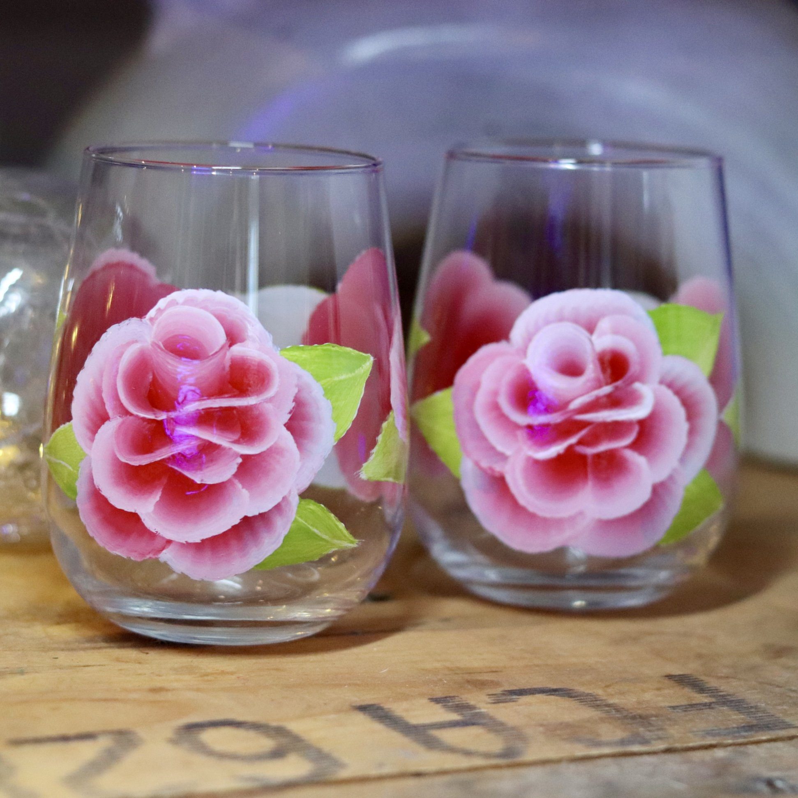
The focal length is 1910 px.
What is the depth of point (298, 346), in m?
0.447
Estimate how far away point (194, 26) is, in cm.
66.5
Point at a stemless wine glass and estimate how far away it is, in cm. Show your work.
Position in the image: (227, 390)
Opposite edges: (220, 642), (235, 143)
Span in the image = √((235 − 220)² + (642 − 143)²) = 499 px
Actual span ≈ 11.8 cm
Depth = focal length × actual span ÷ span in the image = 1910 × 11.8 ÷ 499 = 45.2 cm
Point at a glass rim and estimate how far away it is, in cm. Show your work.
Position in the image: (220, 164)
Opposite edges: (85, 152), (380, 162)
Span in the image = √((380 − 85)² + (162 − 152)²) = 295 px
Actual span ≈ 7.4 cm
Depth = focal length × actual span ÷ span in the image = 1910 × 7.4 ÷ 295 = 47.9 cm
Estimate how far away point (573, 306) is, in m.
0.491
